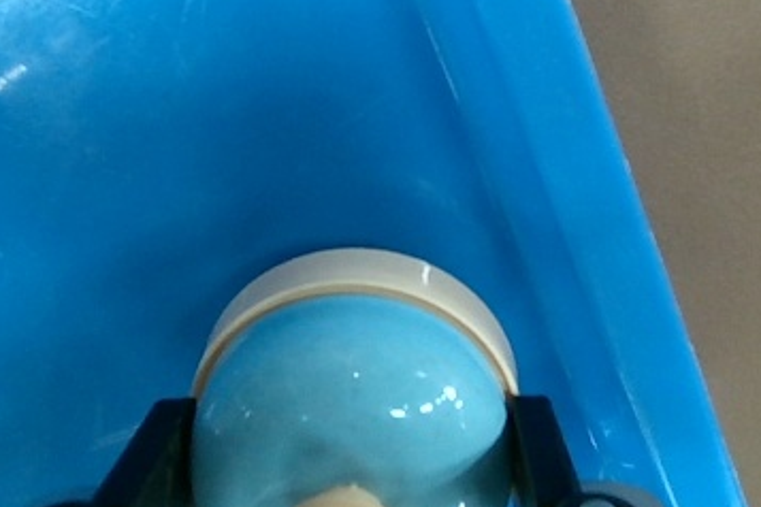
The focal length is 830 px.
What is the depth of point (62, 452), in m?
0.194
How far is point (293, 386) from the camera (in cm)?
13.1
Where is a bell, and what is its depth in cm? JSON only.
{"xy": [352, 429], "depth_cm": 12.8}
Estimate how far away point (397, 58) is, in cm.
16.2
